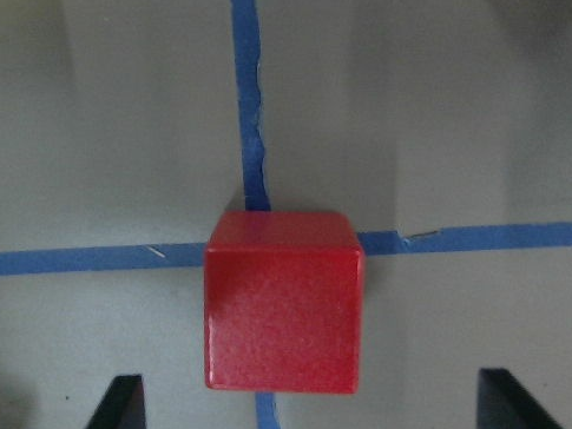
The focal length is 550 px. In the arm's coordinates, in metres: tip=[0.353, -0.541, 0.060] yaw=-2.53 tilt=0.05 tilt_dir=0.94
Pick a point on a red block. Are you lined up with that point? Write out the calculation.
Red block: at (283, 271)
Going straight down, the gripper lands at: (306, 368)
Offset right in the picture ≈ -0.007 m
Offset up in the picture ≈ 0.032 m
Picture right, in the arm's axes = (cos(yaw), sin(yaw)) = (cos(-2.53), sin(-2.53)) = (-0.819, -0.574)
Picture up, in the arm's axes = (-sin(yaw), cos(yaw)) = (0.574, -0.819)
Move = offset right × picture right + offset up × picture up = -0.007 × (-0.819, -0.574) + 0.032 × (0.574, -0.819) = (0.024, -0.022) m
Goal = tip + move = (0.353, -0.541) + (0.024, -0.022) = (0.377, -0.563) m
Distance to move = √(0.024² + (-0.022)²) = 0.033 m
Lined up (within 0.02 m)? 0.033 ≥ 0.02, so no
